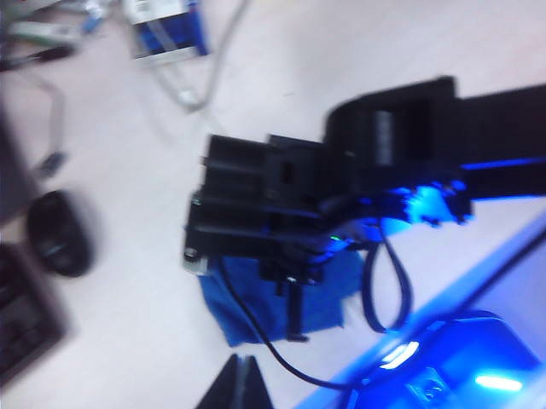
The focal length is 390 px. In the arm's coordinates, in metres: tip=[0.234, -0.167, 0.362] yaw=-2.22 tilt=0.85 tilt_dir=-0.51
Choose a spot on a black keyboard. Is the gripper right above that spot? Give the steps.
Black keyboard: at (31, 327)
Spot straight below the gripper: (316, 345)
Gap right in the image ~ -0.304 m
Gap up in the image ~ 0.012 m
Image right, in the arm's axes = (cos(yaw), sin(yaw)) = (cos(-2.22), sin(-2.22)) = (-0.605, -0.797)
Image up, in the arm's axes = (-sin(yaw), cos(yaw)) = (0.797, -0.605)
Move = gap right * image right + gap up * image up = -0.304 * (-0.605, -0.797) + 0.012 * (0.797, -0.605) = (0.193, 0.235) m
Goal = tip + move = (0.234, -0.167) + (0.193, 0.235) = (0.427, 0.068) m
Distance to move = sqrt(0.193**2 + 0.235**2) = 0.304 m
Lined up (within 0.02 m)? 0.304 >= 0.02, so no
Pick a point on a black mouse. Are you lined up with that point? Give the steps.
Black mouse: at (60, 242)
Spot straight below the gripper: (316, 345)
Gap right in the image ~ -0.282 m
Gap up in the image ~ 0.104 m
Image right, in the arm's axes = (cos(yaw), sin(yaw)) = (cos(-2.22), sin(-2.22)) = (-0.605, -0.797)
Image up, in the arm's axes = (-sin(yaw), cos(yaw)) = (0.797, -0.605)
Move = gap right * image right + gap up * image up = -0.282 * (-0.605, -0.797) + 0.104 * (0.797, -0.605) = (0.253, 0.162) m
Goal = tip + move = (0.234, -0.167) + (0.253, 0.162) = (0.487, -0.005) m
Distance to move = sqrt(0.253**2 + 0.162**2) = 0.300 m
Lined up (within 0.02 m)? 0.300 >= 0.02, so no
